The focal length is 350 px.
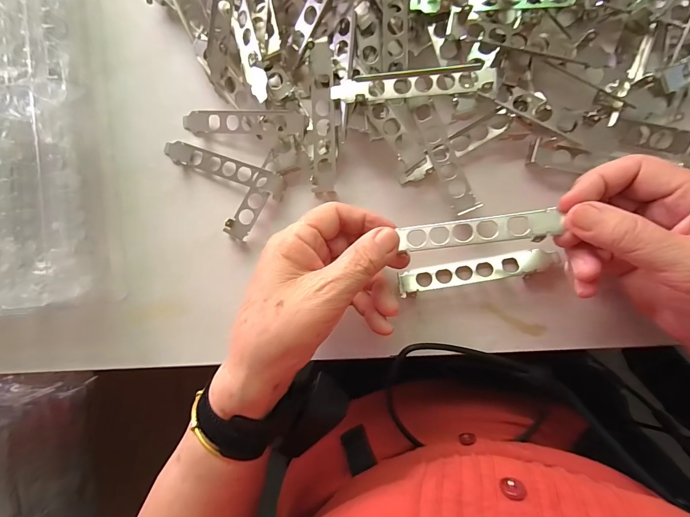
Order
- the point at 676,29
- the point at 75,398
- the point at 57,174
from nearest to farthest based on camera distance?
the point at 676,29 → the point at 57,174 → the point at 75,398

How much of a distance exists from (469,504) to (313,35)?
0.33 m

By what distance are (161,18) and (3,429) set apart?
0.57 meters

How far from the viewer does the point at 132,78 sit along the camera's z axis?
1.038 ft

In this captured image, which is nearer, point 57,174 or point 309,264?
point 309,264

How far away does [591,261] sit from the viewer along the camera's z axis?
0.23 m

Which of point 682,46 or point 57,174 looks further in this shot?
point 57,174

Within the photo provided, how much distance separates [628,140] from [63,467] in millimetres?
818

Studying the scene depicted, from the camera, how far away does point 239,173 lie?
0.30 m

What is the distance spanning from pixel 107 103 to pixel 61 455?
1.801 feet

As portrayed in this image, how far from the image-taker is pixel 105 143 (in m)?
0.32

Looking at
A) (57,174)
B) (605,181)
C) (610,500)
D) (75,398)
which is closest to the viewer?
(610,500)

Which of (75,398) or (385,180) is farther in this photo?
(75,398)

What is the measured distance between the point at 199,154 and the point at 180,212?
55 mm

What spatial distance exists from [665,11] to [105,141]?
18.13 inches

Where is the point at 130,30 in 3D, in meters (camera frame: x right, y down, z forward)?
(-0.198, -0.211, 0.311)

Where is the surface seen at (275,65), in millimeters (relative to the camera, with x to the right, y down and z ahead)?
(-58, -160, 285)

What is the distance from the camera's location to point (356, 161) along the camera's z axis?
11.48 inches

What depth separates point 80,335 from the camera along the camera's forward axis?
32.9 cm

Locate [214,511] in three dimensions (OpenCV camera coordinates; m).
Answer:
(-0.095, 0.184, 0.257)

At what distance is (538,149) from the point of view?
0.27 meters

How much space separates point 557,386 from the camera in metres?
0.28

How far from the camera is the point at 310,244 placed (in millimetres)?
230
